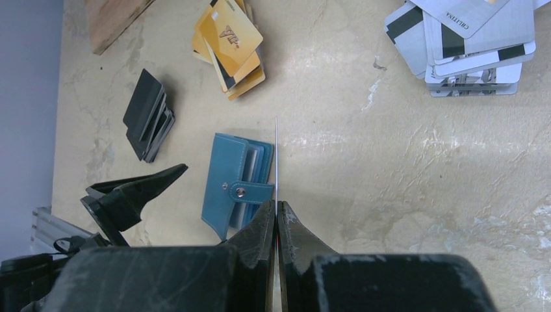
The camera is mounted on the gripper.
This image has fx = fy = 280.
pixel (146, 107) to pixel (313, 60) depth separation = 3.8 in
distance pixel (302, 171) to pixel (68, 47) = 23.6 in
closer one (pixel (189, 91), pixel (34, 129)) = pixel (189, 91)
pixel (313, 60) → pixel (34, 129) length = 26.1 in
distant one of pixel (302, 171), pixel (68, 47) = pixel (68, 47)
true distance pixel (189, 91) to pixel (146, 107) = 2.4 in
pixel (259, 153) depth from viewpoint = 11.7 in
